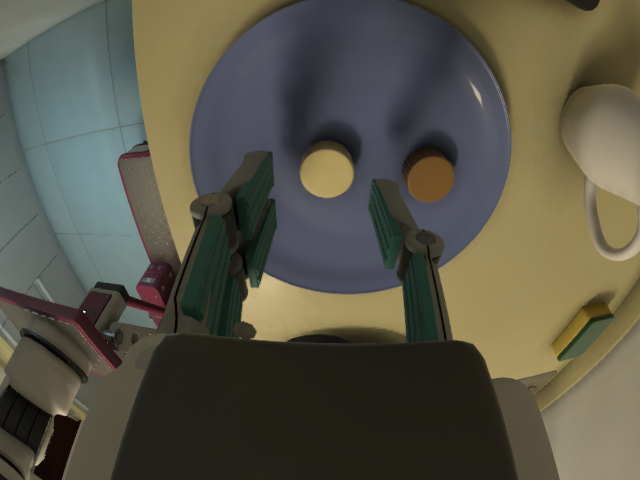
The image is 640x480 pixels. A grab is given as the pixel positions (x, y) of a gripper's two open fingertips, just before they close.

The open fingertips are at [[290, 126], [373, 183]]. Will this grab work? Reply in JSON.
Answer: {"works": true}

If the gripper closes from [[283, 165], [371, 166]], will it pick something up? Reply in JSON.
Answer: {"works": true}

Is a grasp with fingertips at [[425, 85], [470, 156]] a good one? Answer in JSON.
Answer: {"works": false, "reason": "misses"}

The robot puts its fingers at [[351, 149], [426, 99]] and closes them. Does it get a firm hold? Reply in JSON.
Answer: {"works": false, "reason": "misses"}

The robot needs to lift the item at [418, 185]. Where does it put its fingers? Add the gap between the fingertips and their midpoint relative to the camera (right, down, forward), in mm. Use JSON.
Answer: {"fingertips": [[391, 195], [458, 147]], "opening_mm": 53, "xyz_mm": [66, -43, 169]}

